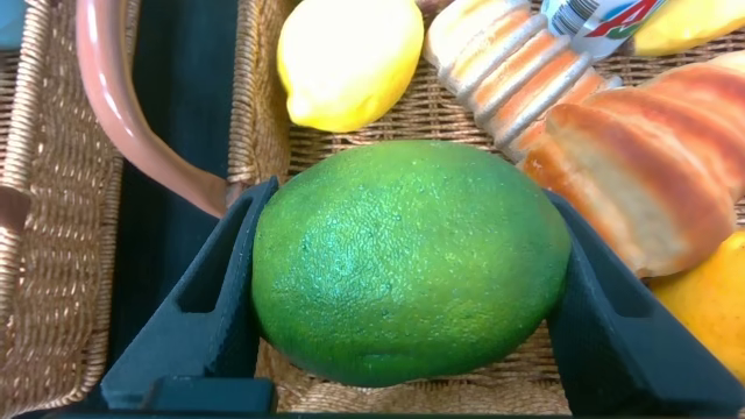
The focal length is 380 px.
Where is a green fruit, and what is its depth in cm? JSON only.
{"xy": [412, 244], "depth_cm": 7.8}
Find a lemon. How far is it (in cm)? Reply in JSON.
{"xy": [350, 40], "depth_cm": 16.8}
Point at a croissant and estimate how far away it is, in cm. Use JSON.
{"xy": [632, 149], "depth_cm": 13.5}
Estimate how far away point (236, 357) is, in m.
0.081
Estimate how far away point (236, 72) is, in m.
0.163
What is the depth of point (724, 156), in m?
0.133
